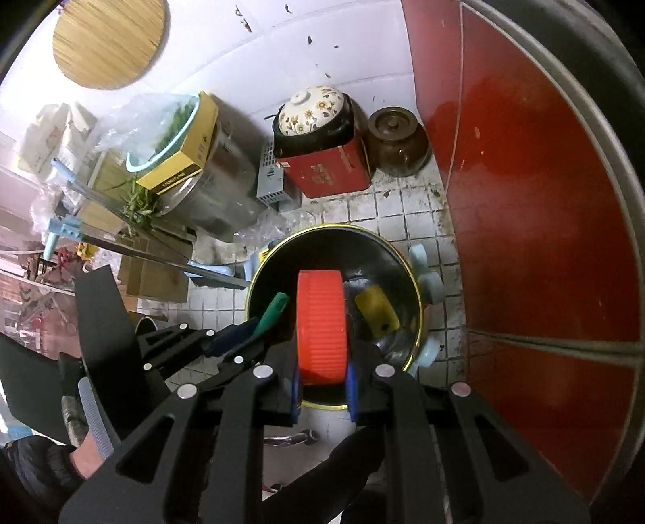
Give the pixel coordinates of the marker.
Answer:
[272,308]

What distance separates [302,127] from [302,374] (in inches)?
26.96

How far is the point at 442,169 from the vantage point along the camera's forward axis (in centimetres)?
60.8

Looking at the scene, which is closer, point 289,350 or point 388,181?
point 289,350

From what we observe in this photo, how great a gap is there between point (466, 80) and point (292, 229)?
77.8 cm

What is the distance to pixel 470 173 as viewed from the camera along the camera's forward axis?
0.380 meters

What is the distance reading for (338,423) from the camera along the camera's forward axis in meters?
0.712

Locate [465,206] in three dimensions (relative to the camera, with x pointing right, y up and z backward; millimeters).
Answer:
(306, 126, -466)

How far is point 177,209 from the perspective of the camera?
683 millimetres

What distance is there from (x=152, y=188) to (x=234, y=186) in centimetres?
29.4

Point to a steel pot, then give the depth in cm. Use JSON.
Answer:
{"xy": [218, 193], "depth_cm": 75.7}

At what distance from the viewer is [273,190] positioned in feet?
2.718

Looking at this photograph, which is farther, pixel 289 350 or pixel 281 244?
pixel 281 244

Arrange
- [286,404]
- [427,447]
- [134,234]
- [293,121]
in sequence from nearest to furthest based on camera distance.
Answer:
[427,447] < [286,404] < [293,121] < [134,234]

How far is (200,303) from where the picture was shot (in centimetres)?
101.0

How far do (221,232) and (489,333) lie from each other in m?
0.939

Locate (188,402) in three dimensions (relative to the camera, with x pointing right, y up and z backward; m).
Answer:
(-0.043, -0.044, -0.061)

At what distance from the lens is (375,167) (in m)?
0.833

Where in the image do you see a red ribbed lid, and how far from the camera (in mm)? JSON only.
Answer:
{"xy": [321, 326], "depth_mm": 92}

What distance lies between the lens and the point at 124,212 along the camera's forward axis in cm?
63.1
